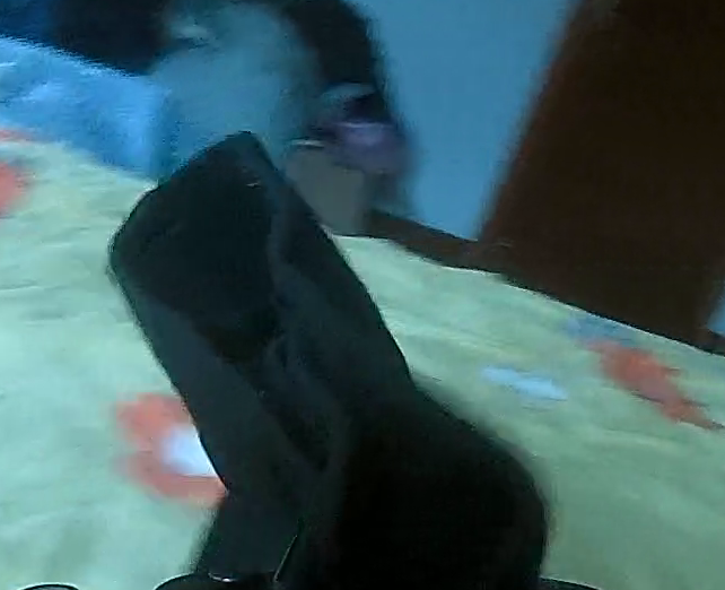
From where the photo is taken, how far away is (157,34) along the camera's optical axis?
1838 millimetres

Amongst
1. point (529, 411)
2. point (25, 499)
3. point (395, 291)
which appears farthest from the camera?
point (395, 291)

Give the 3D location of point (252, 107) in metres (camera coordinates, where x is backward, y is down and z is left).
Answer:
(-1.925, -0.435, 0.257)

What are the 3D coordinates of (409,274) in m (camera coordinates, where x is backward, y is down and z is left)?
(-0.741, -0.018, -0.041)

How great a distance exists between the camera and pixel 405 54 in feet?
7.982

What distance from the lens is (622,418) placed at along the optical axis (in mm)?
621

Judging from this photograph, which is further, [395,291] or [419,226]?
[419,226]

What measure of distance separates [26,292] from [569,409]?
388mm

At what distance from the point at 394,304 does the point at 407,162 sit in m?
1.813

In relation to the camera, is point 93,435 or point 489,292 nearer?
point 93,435

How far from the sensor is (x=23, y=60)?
982 millimetres

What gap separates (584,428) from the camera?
58.4 centimetres

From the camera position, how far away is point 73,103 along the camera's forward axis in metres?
0.977

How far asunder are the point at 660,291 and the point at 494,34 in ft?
3.291

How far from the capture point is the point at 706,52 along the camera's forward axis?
240.2 cm

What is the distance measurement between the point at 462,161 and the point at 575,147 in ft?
1.153

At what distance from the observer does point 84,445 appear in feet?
1.276

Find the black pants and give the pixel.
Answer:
[316,402]
